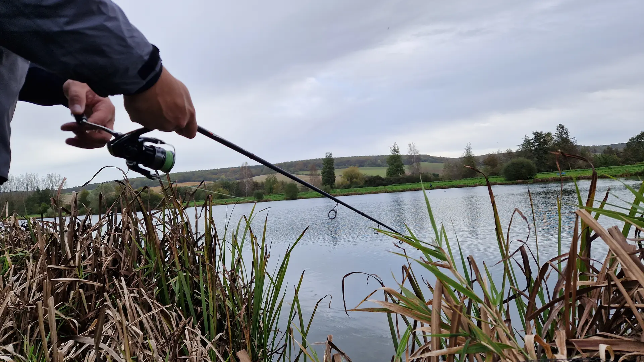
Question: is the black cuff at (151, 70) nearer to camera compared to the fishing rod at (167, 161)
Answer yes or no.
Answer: yes

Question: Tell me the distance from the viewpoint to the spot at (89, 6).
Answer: 64.8 centimetres

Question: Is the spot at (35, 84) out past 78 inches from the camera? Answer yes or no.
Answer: no

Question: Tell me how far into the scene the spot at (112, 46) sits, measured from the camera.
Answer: 66.4 centimetres

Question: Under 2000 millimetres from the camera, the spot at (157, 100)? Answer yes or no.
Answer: yes

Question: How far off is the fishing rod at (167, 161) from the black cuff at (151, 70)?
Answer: 38.9 centimetres

